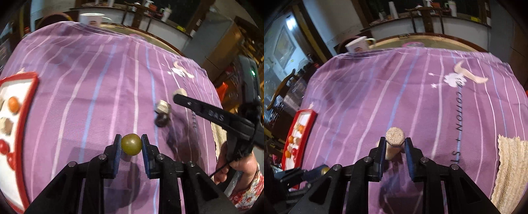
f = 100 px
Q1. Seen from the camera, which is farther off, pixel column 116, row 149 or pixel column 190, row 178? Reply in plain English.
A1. That's pixel column 116, row 149.

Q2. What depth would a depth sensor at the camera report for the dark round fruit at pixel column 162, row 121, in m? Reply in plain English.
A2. It's 0.186 metres away.

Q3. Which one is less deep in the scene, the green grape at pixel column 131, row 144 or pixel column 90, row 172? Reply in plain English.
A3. Pixel column 90, row 172.

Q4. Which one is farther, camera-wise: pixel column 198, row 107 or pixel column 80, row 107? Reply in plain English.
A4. The more distant is pixel column 80, row 107.

